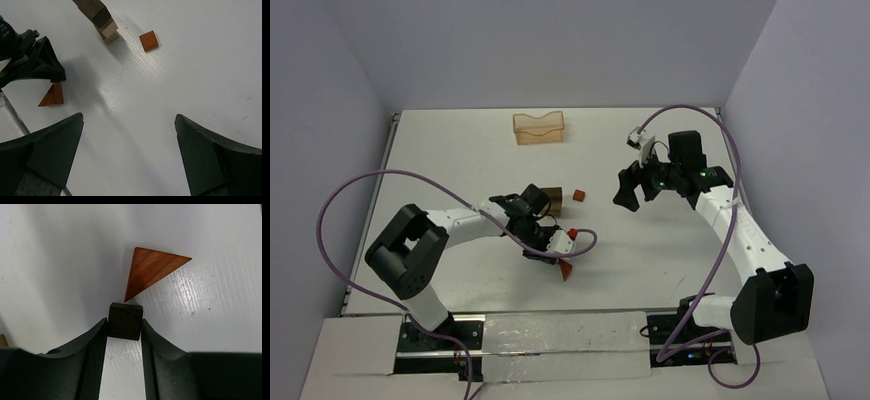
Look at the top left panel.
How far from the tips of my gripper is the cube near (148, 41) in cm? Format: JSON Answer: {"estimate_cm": 21.0}
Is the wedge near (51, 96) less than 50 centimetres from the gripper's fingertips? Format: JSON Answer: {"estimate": true}
